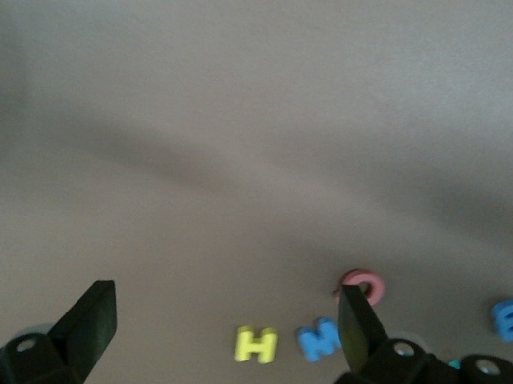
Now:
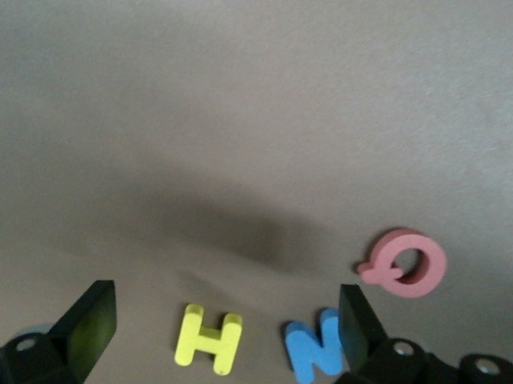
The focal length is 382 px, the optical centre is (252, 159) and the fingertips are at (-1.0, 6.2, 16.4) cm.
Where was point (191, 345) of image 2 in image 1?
[244, 349]
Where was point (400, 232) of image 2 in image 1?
[358, 272]
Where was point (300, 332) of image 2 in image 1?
[307, 333]
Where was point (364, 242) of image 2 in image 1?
[339, 276]
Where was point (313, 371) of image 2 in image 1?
[317, 354]
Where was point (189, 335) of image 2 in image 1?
[243, 344]
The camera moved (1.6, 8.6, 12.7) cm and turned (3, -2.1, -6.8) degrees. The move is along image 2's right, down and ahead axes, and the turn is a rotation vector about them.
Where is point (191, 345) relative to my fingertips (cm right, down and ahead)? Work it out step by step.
Match in image 1: (244, 349)
Lens distortion: small
Without the rotation = (244, 349) rotated by (-3, 2.1, 6.8) degrees = (234, 373)
Disparity in x = 234 - 191 = 43 px
Pixels from centre = 234 - 252 = -18 px
Depth = (focal length * move right - pixels from centre * move ahead) / disparity = (382 * 1.6 - (-18) * 12.7) / 43 = (611.2 - (-228.6)) / 43 = 839.8 / 43 = 19.5 cm
Right of the camera = (x - centre x) * depth / focal length = (191 - 252) * 19.5 / 382 = -3.1 cm
Down from the camera = (y - centre y) * depth / focal length = (345 - 159) * 19.5 / 382 = 9.5 cm
From the fingertips = (right, down, depth) - fingertips = (-3.1, 9.5, 19.5) - (-1.0, 6.2, 16.4) = (-2.1, 3.3, 3.1) cm
Would the fingertips close on that exact spot? no
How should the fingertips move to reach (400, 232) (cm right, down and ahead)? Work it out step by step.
Match in image 1: (358, 272)
Lens distortion: small
Without the rotation = (358, 272) rotated by (-3, 2.1, 6.8) degrees = (359, 308)
Disparity in y = 308 - 232 = 76 px
Pixels from centre = 308 - 159 = 149 px
Depth = (focal length * move down - pixels from centre * move ahead) / disparity = (382 * 8.6 - 149 * 12.7) / 76 = (3285.2 - 1892.3) / 76 = 1392.9 / 76 = 18.3 cm
Right of the camera = (x - centre x) * depth / focal length = (400 - 252) * 18.3 / 382 = 7.1 cm
Down from the camera = (y - centre y) * depth / focal length = (232 - 159) * 18.3 / 382 = 3.5 cm
From the fingertips = (right, down, depth) - fingertips = (7.1, 3.5, 18.3) - (-1.0, 6.2, 16.4) = (8.1, -2.7, 1.9) cm
Would the fingertips close on that exact spot? no
